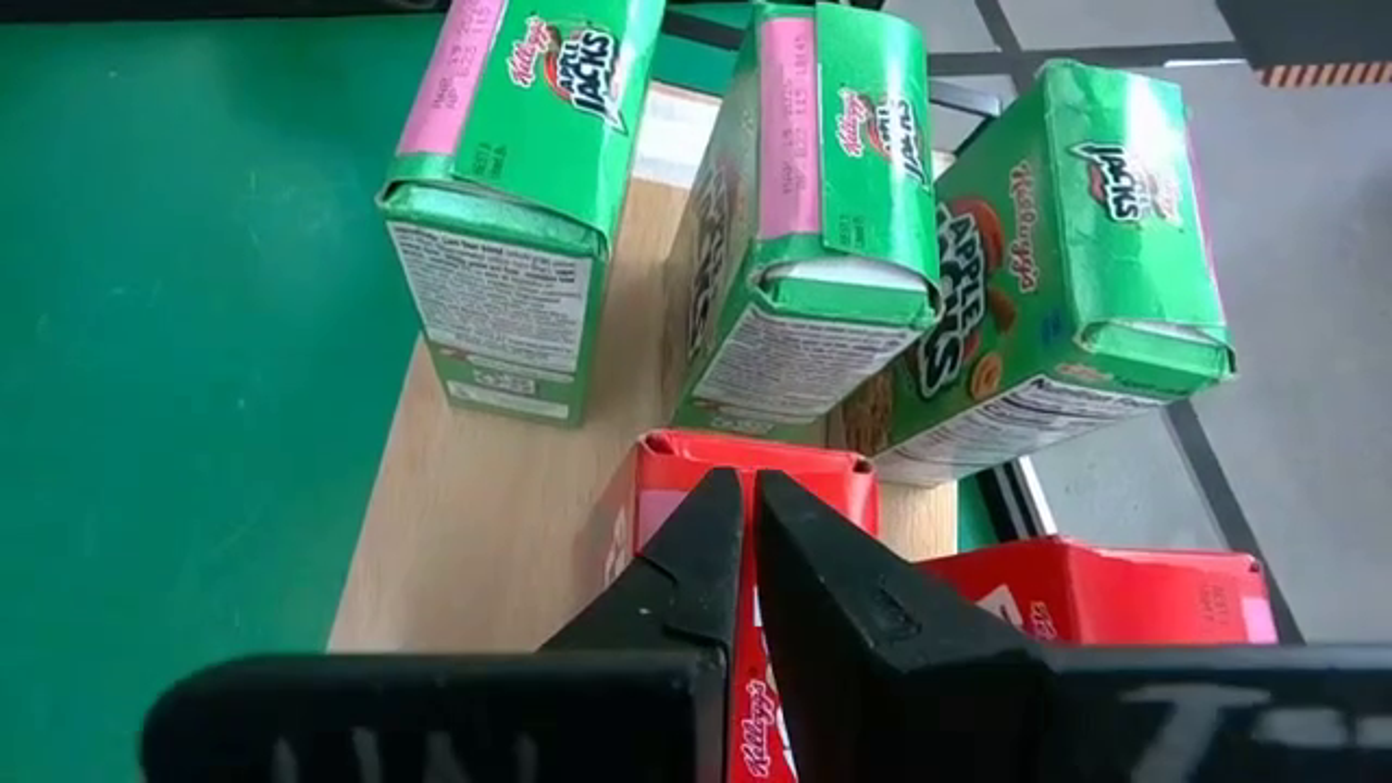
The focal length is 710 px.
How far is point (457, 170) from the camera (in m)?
0.119
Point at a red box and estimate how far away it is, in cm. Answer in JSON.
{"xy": [1079, 594], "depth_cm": 12.1}
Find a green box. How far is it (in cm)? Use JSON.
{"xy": [1075, 340], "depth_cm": 13.8}
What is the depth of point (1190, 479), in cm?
142.9
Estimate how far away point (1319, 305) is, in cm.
166.7
